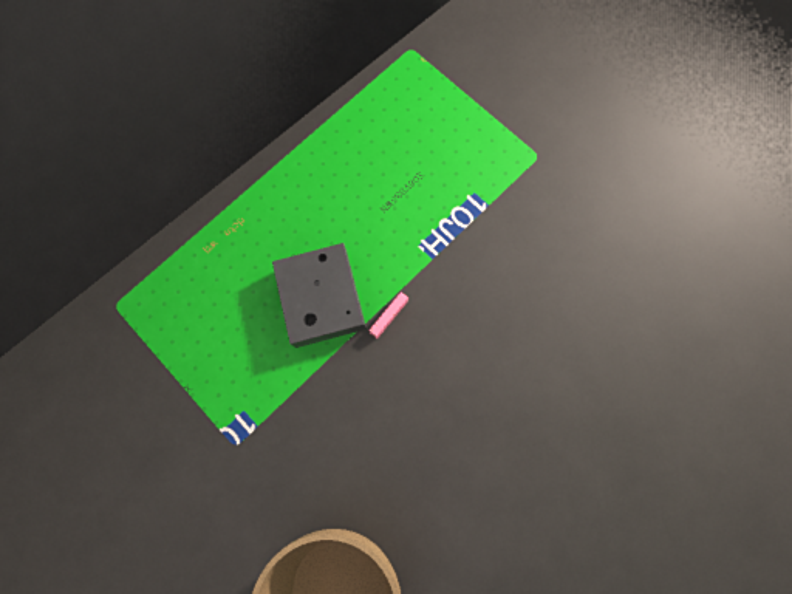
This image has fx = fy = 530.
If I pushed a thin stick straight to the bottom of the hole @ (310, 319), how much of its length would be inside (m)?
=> 0.020 m
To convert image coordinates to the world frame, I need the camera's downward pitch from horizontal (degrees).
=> 76°
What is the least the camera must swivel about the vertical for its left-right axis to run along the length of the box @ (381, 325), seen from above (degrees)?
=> 51°
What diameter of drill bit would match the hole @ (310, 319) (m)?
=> 0.013 m
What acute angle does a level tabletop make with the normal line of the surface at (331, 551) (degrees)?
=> 90°
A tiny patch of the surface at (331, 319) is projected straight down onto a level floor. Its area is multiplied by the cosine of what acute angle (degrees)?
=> 0°
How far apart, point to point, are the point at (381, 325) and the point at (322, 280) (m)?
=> 0.075 m
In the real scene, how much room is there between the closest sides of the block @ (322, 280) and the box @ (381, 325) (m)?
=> 0.005 m
